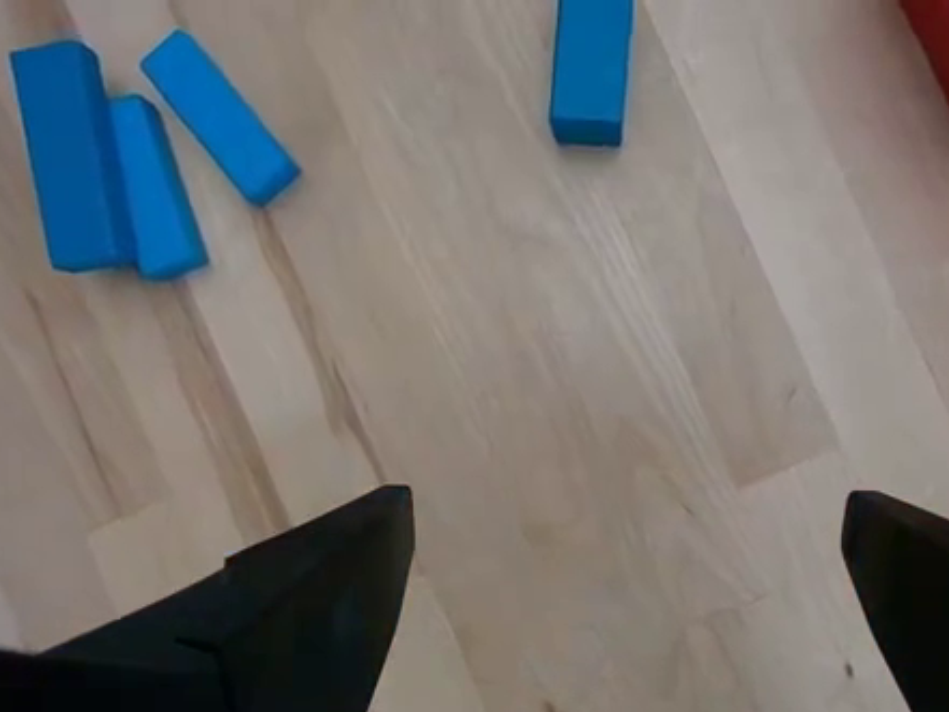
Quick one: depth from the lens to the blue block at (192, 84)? The blue block at (192, 84) sits about 294 mm away.
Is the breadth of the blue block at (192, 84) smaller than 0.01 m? no
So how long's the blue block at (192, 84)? 79 mm.
